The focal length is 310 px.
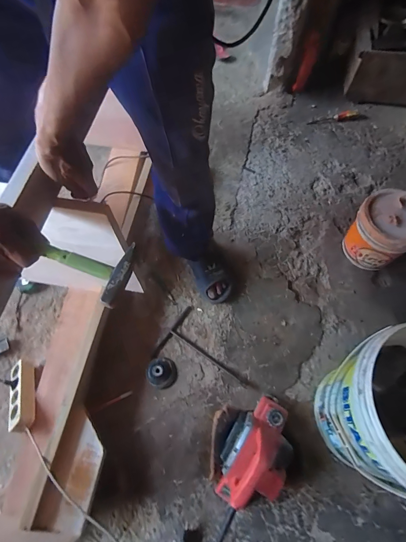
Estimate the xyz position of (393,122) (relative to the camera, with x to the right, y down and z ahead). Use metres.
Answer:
(0.830, -0.649, 1.337)

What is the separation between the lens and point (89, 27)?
30.9 centimetres

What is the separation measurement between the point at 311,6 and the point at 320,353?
1.33 meters

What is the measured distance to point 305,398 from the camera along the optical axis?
88.1 centimetres

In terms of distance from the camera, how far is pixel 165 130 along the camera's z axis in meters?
0.53

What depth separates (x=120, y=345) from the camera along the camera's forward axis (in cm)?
95.7

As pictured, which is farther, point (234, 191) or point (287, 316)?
point (234, 191)

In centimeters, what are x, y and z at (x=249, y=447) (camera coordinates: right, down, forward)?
(11.0, 41.5, 71.8)

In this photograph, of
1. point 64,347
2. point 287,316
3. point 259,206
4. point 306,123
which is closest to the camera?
point 64,347

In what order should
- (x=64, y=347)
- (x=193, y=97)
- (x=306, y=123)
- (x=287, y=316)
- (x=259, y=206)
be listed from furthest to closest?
1. (x=306, y=123)
2. (x=259, y=206)
3. (x=287, y=316)
4. (x=64, y=347)
5. (x=193, y=97)

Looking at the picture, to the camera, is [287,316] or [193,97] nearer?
[193,97]

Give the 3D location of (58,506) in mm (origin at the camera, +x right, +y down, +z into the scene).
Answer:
(-325, 529, 687)

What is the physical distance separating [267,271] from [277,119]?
75.2 centimetres

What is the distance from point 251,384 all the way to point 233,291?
289 millimetres

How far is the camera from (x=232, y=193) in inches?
46.35

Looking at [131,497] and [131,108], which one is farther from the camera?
[131,497]

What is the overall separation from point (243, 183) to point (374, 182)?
1.702ft

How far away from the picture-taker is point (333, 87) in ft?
4.54

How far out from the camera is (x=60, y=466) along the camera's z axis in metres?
0.70

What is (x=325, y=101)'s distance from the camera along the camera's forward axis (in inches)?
54.81

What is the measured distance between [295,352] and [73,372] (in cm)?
63.6

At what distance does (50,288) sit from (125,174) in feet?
1.63

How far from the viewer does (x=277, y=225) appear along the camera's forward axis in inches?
43.93
